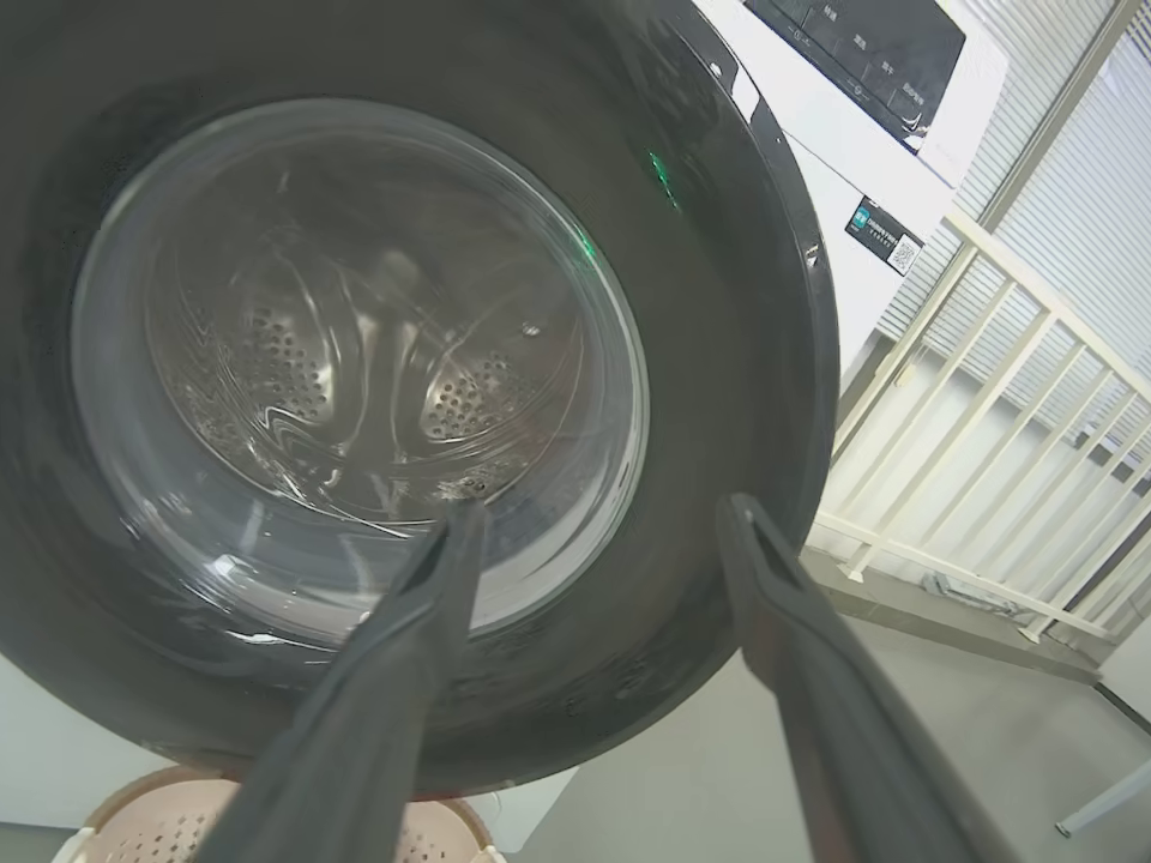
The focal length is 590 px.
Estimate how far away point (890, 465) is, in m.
1.70
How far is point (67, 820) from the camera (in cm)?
44.0
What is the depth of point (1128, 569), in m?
2.18
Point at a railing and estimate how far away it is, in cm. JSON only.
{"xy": [1028, 477], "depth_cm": 185.8}
